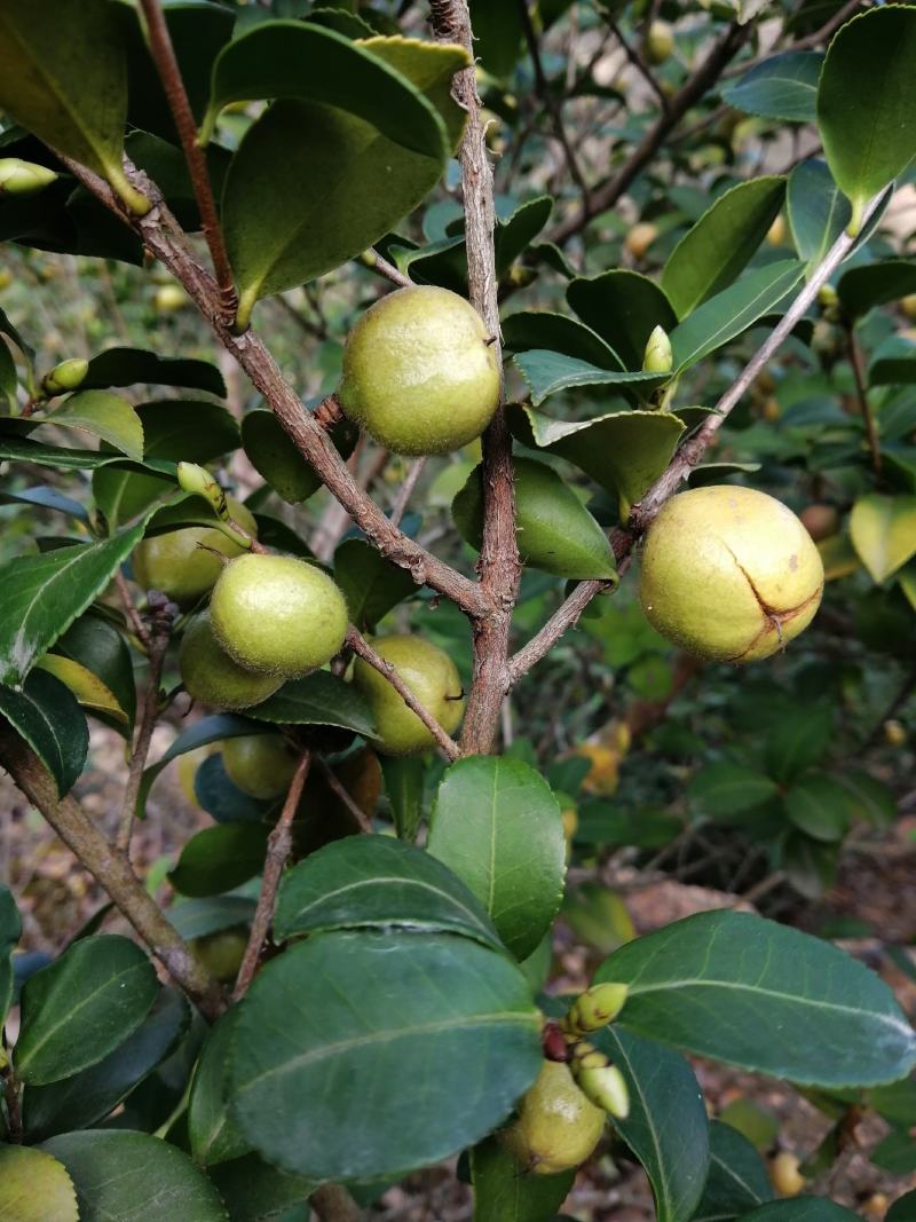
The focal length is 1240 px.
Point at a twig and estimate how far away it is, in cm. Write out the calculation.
Pixel: (271, 876)
Edge pixels: (237, 999), (308, 749)
Size in pixels = √((308 - 237)² + (999 - 749)²) = 260 px
True size ≈ 6.3 cm
Distance from the camera = focal length · true size / size in pixels = 1240 · 6.3 / 260 = 30.0 cm
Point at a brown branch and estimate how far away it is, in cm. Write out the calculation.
Pixel: (284, 395)
Edge pixels: (64, 157), (471, 615)
Size in pixels = √((471 - 64)² + (615 - 157)²) = 613 px
True size ≈ 11.9 cm
Distance from the camera = focal length · true size / size in pixels = 1240 · 11.9 / 613 = 24.1 cm
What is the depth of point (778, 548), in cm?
25.6
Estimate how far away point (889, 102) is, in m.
0.281
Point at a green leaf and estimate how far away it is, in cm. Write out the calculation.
Pixel: (381, 1050)
Edge pixels: (233, 1092), (535, 1010)
Size in pixels = √((535 - 233)² + (1092 - 1010)²) = 313 px
True size ≈ 5.1 cm
Distance from the camera = focal length · true size / size in pixels = 1240 · 5.1 / 313 = 20.2 cm
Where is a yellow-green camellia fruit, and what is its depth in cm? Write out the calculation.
Pixel: (731, 575)
Edge pixels: (647, 535), (813, 614)
Size in pixels = √((813 - 647)² + (614 - 535)²) = 184 px
True size ≈ 3.8 cm
Distance from the camera = focal length · true size / size in pixels = 1240 · 3.8 / 184 = 25.6 cm
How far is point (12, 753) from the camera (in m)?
0.286
